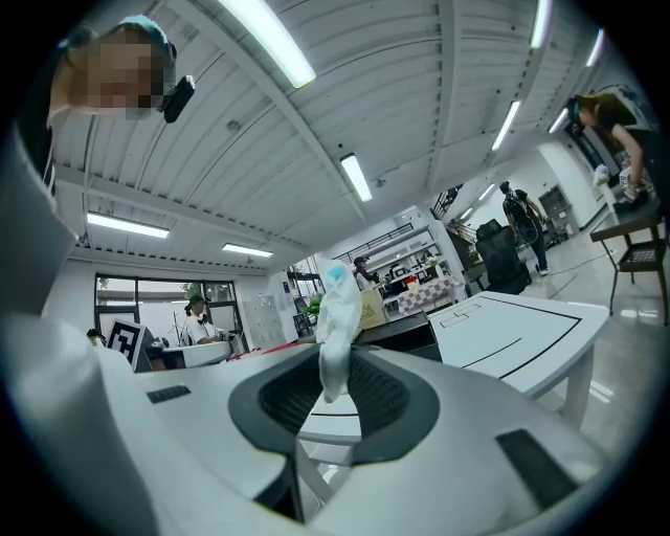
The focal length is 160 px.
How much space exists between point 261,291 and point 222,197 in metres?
3.398

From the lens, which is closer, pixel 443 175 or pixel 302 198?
pixel 302 198

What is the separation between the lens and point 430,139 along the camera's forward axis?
2.080 metres

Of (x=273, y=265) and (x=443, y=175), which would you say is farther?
(x=273, y=265)

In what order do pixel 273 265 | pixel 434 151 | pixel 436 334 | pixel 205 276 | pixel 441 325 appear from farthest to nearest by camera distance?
1. pixel 273 265
2. pixel 205 276
3. pixel 434 151
4. pixel 441 325
5. pixel 436 334

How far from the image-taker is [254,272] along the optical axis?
4.720 metres

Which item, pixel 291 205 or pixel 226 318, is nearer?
pixel 291 205

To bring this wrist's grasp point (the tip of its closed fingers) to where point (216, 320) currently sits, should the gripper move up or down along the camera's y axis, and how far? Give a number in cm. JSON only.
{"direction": "down", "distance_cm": 148.1}

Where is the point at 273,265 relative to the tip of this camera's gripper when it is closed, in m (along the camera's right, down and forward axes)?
(-1.912, -0.008, 4.675)

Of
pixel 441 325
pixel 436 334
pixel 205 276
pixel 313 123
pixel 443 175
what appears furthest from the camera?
pixel 205 276

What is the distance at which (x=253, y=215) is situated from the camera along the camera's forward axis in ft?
8.674

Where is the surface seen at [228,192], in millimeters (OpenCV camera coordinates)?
(-1551, -1053, 1941)

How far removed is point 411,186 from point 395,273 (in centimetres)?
218.1

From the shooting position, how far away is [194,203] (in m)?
1.798

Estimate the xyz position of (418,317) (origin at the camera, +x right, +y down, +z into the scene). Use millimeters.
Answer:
(282, 182, 481)

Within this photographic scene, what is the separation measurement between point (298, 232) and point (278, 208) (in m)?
1.127

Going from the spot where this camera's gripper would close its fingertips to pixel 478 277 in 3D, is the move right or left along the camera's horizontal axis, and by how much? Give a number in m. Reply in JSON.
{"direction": "right", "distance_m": 1.724}

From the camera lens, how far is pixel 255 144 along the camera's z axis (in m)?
1.476

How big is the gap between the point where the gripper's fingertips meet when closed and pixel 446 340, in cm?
44.9

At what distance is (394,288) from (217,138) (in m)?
4.166

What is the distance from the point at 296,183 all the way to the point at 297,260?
8.822 ft

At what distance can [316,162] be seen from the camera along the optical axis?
206.6 cm

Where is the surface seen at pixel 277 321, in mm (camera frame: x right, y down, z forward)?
(-1766, 1807, 4594)

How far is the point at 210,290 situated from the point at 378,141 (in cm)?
516.0

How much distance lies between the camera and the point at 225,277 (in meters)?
4.187

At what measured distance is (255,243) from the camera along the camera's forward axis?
11.799ft

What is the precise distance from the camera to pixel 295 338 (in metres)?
4.733
